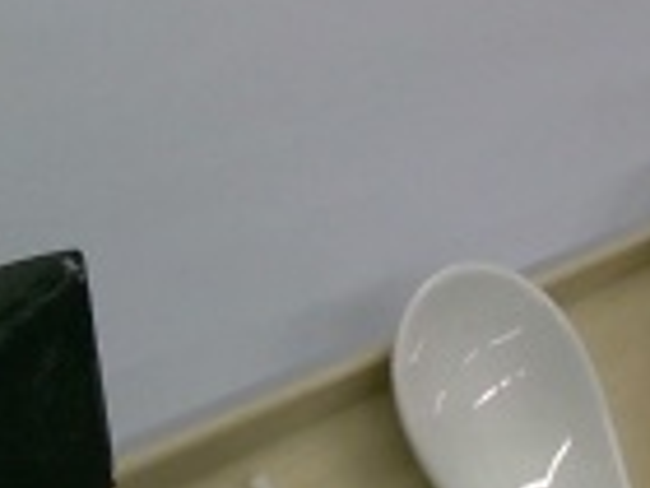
Estimate depth: point 243,95. Measure in cm.
=> ~24.1cm
Which one's nearer, point 341,20 or point 545,374?
=> point 545,374
Of point 308,309 and point 229,16, which one is farther from the camera?
=> point 229,16
How much distance separates the camera from point 164,109 (cm)?
=> ~23.1cm
